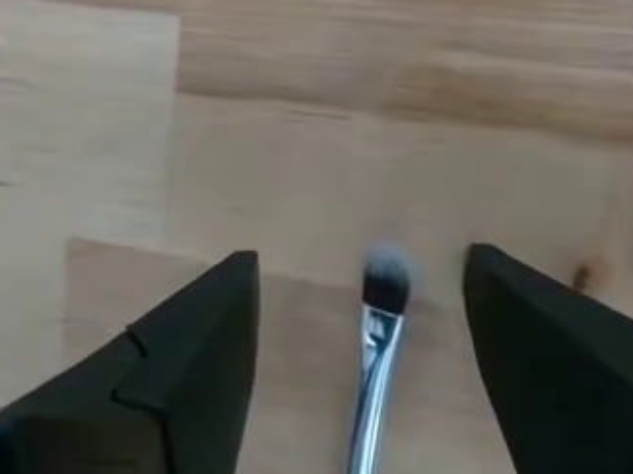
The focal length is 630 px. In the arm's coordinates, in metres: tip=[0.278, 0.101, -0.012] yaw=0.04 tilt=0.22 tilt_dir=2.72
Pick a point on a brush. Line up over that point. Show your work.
Brush: at (375, 383)
Where the gripper would land: (377, 278)
Error right in the image ≈ 0.001 m
Error up in the image ≈ -0.018 m
Image right, in the arm's axes = (cos(yaw), sin(yaw)) = (cos(0.04), sin(0.04)) = (0.999, 0.040)
Image up, in the arm's axes = (-sin(yaw), cos(yaw)) = (-0.040, 0.999)
Move = error right × image right + error up × image up = 0.001 × (0.999, 0.040) + (-0.018) × (-0.040, 0.999) = (0.002, -0.018) m
Goal = tip + move = (0.278, 0.101) + (0.002, -0.018) = (0.280, 0.083) m
Length of the move = √(0.002² + (-0.018)²) = 0.018 m
Already lined up (within 0.02 m)? 0.018 < 0.02, so yes
